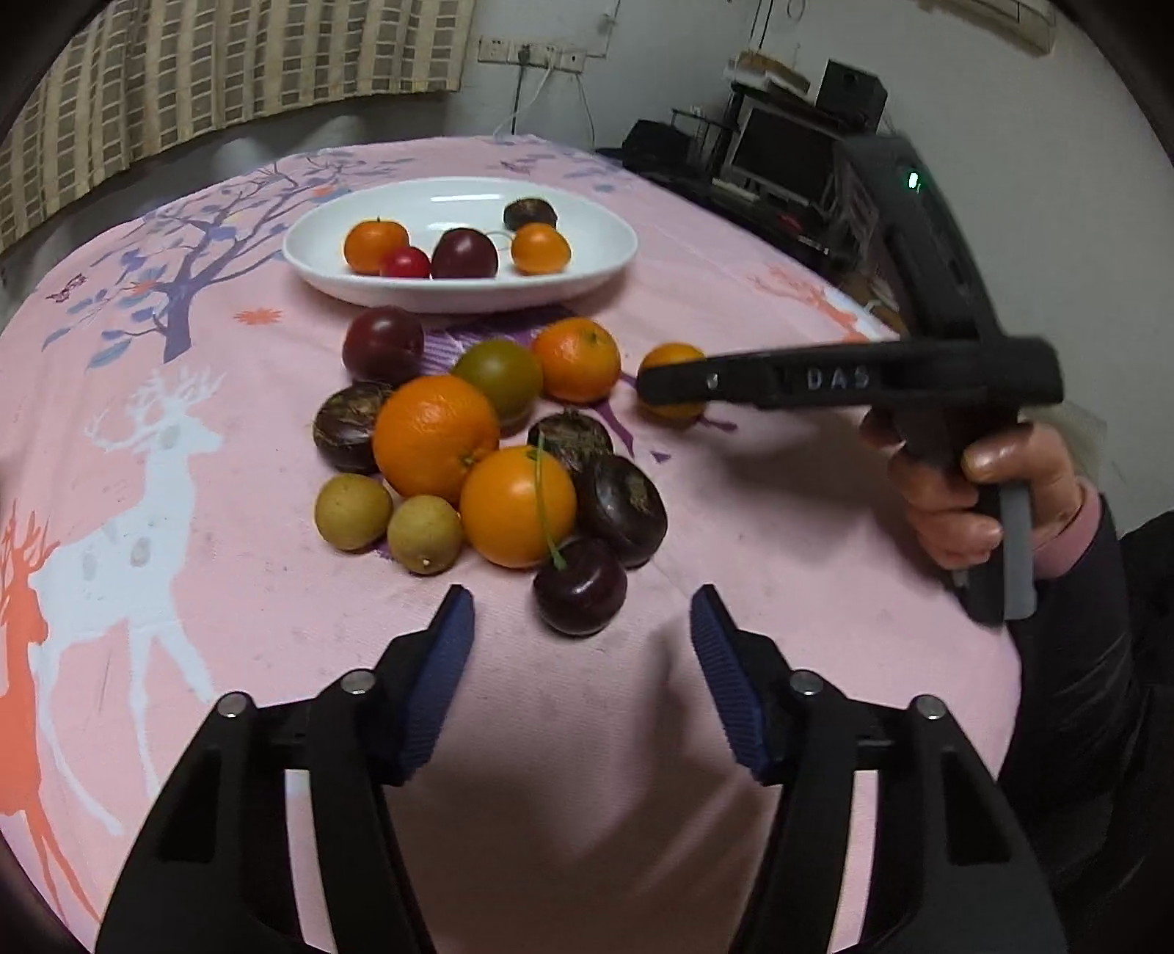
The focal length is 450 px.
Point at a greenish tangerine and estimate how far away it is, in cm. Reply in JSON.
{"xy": [501, 376], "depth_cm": 17.2}
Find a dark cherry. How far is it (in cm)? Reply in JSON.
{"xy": [580, 588], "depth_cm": 12.6}
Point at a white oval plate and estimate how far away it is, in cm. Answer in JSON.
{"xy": [588, 283], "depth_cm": 23.8}
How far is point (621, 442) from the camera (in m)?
0.20
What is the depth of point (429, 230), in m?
0.31
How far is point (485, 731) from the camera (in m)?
0.11
